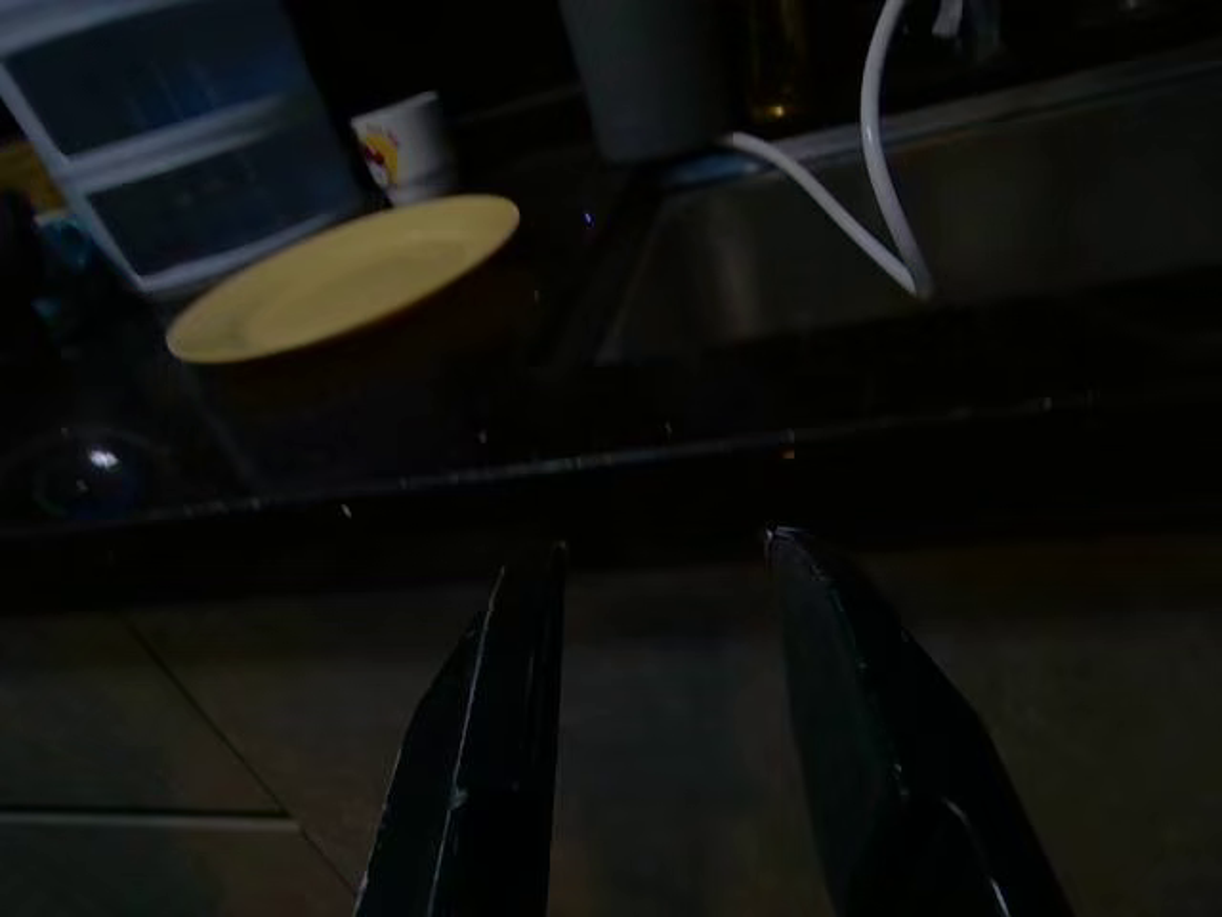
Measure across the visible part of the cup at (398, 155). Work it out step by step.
Actual size ≈ 7.2 cm
Endpoints: (368, 167), (445, 139)
Apparent size = sqrt((445 - 368)^2 + (167 - 139)^2) = 82 px
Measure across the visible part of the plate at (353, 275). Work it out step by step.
Actual size ≈ 20.7 cm
Endpoints: (172, 350), (516, 208)
Apparent size = sqrt((516 - 172)^2 + (350 - 208)^2) = 372 px
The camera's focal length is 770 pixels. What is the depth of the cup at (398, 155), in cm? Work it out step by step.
Distance = focal length * actual size / apparent size = 770 * 7.2 / 82 = 67.6 cm
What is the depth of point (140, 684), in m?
0.387
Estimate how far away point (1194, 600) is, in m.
0.237
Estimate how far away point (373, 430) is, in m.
0.300
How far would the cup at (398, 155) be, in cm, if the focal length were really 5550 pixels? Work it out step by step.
Distance = focal length * actual size / apparent size = 5550 * 7.2 / 82 = 487.3 cm
